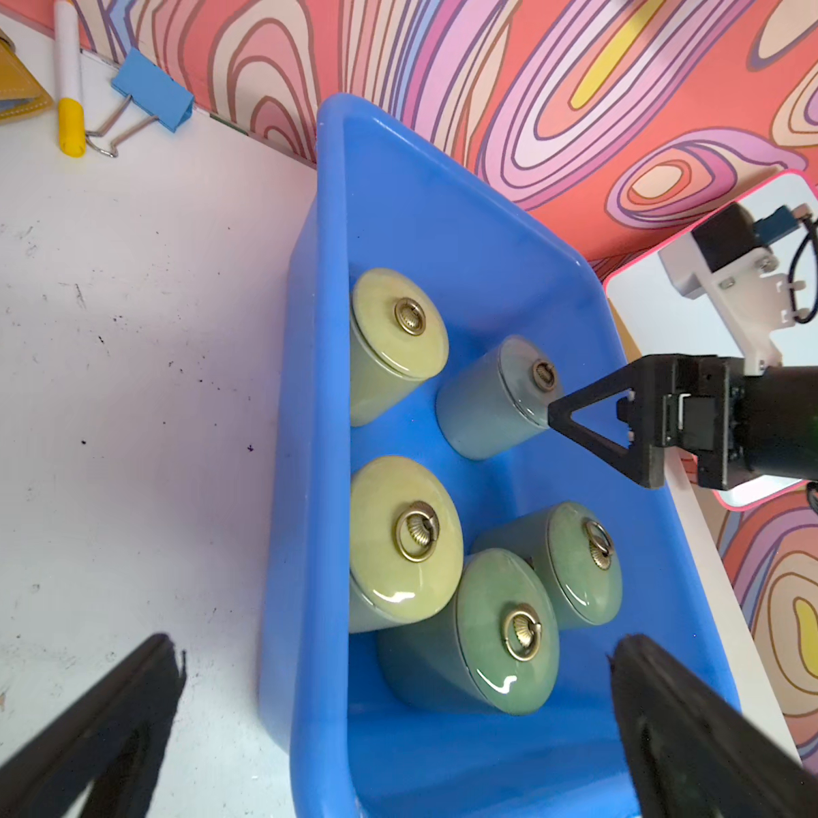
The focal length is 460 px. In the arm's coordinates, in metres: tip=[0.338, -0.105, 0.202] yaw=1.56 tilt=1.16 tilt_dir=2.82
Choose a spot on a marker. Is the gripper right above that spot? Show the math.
Marker: pixel (62, 72)
Spot straight below the gripper: (170, 700)
Offset right in the picture ≈ -0.169 m
Offset up in the picture ≈ 0.347 m
Picture right, in the arm's axes = (cos(yaw), sin(yaw)) = (cos(1.56), sin(1.56)) = (0.011, 1.000)
Picture up, in the arm's axes = (-sin(yaw), cos(yaw)) = (-1.000, 0.011)
Move = offset right × picture right + offset up × picture up = -0.169 × (0.011, 1.000) + 0.347 × (-1.000, 0.011) = (-0.349, -0.165) m
New position = tip + move = (0.338, -0.105) + (-0.349, -0.165) = (-0.011, -0.270) m
Distance to move = √((-0.349)² + (-0.165)²) = 0.386 m
Lined up (within 0.02 m)? 0.386 ≥ 0.02, so no
